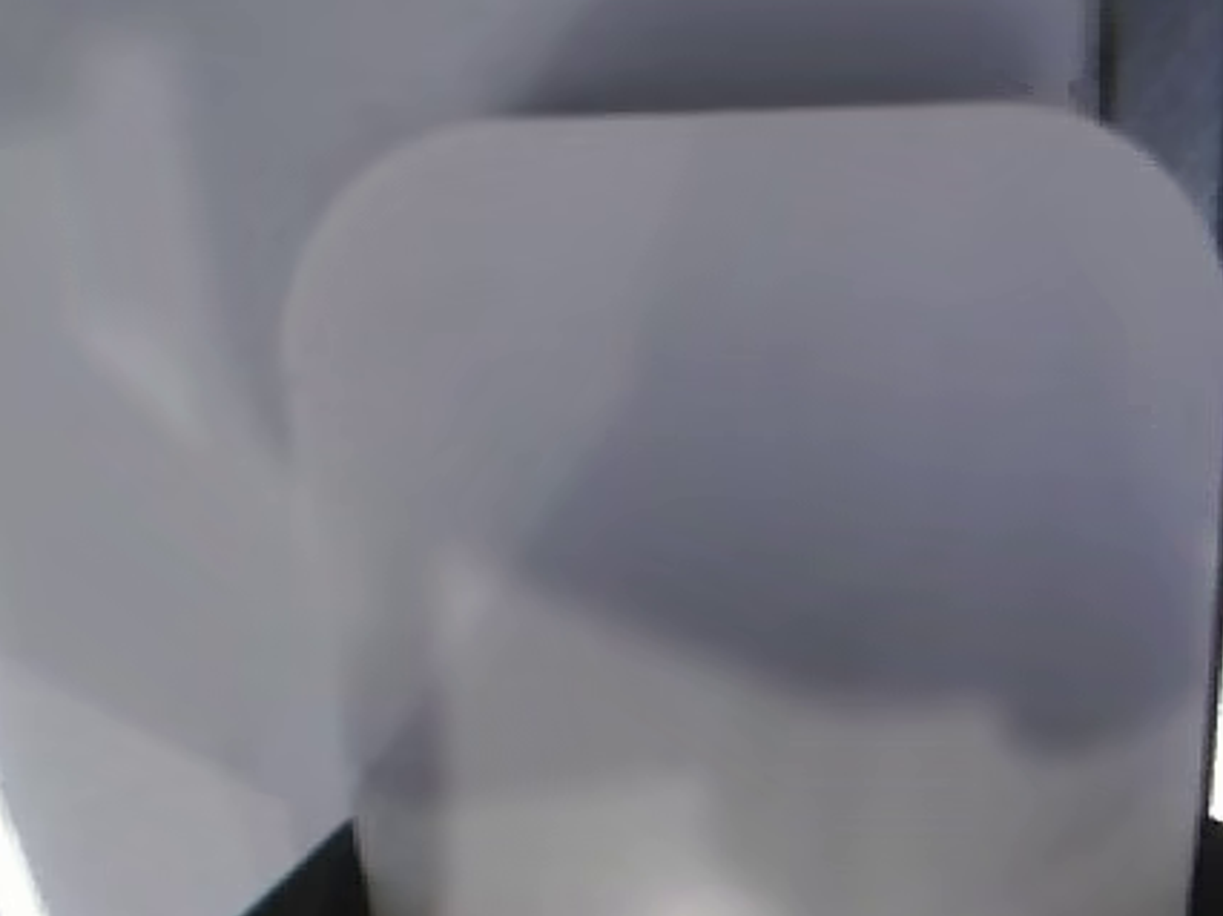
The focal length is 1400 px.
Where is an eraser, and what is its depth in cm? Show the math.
Pixel: (765, 745)
Edge pixels: (351, 725), (1201, 725)
Size in pixels = 1201 - 351 = 850 px
Actual size ~ 6.1 cm
Distance from the camera = focal length * actual size / size in pixels = 1400 * 6.1 / 850 = 10.0 cm
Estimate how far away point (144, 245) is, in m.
0.115
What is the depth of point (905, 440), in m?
0.095
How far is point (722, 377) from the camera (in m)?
0.093
